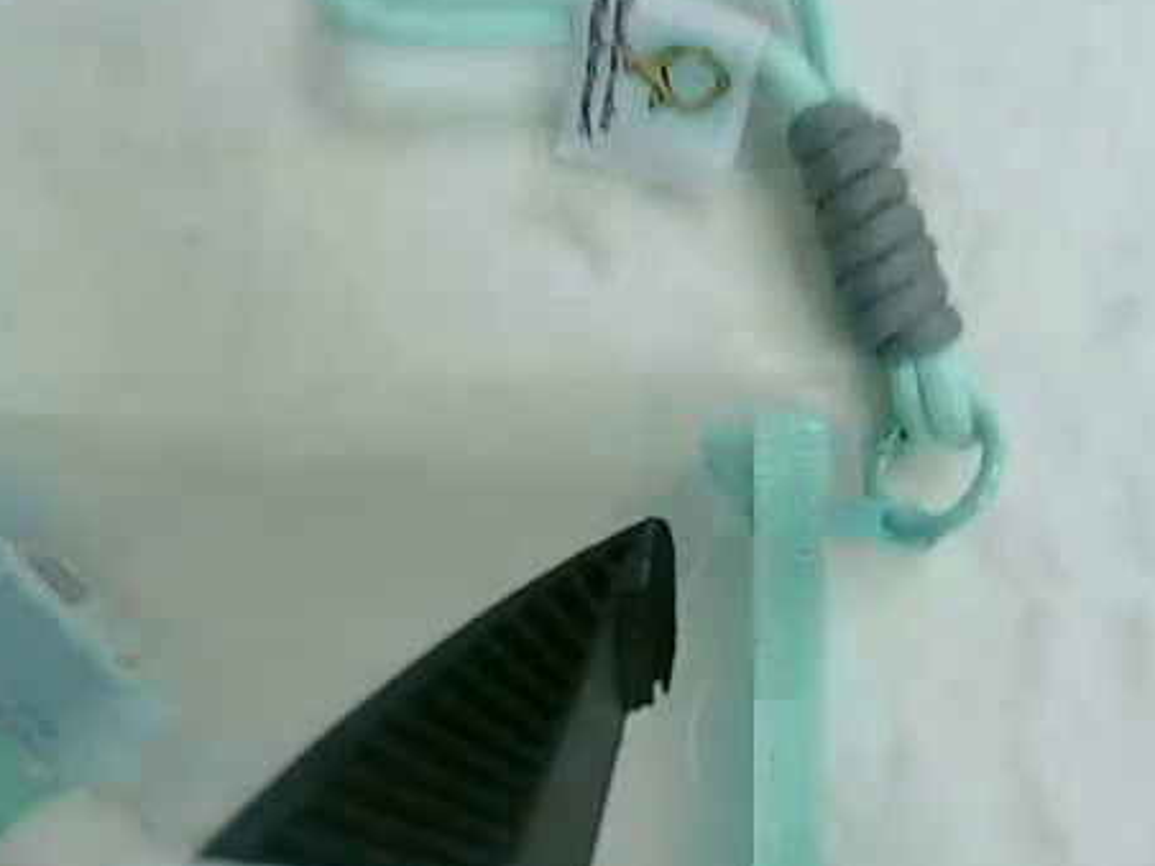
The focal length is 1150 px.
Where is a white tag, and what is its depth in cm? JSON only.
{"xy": [665, 65], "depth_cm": 20.0}
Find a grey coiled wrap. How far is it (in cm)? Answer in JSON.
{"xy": [880, 251], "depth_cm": 19.0}
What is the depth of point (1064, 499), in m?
0.196
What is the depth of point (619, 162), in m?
0.203
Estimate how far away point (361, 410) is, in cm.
20.2
